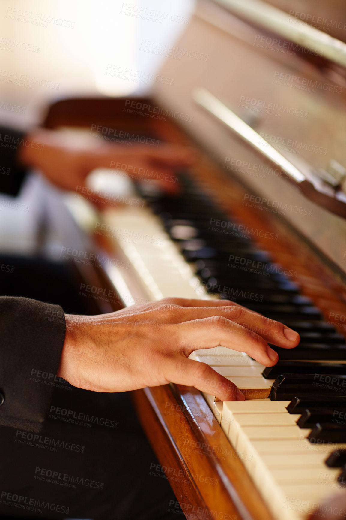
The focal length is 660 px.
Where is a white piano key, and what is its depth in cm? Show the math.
Pixel: (274, 432)
Edges: (242, 432), (309, 432)
Span in the image = 309 - 242 = 67 px
True span ≈ 5.1 cm
Depth = focal length × true span / span in the image = 660 × 5.1 / 67 = 50.2 cm
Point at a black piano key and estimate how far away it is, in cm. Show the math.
Pixel: (286, 311)
Edges: (249, 307), (321, 314)
Span in the image = √((321 - 249)² + (314 - 307)²) = 72 px
True span ≈ 7.3 cm
Depth = focal length × true span / span in the image = 660 × 7.3 / 72 = 66.9 cm
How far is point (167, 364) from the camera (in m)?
0.544
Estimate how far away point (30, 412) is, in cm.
56.4
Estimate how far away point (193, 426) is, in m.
0.529
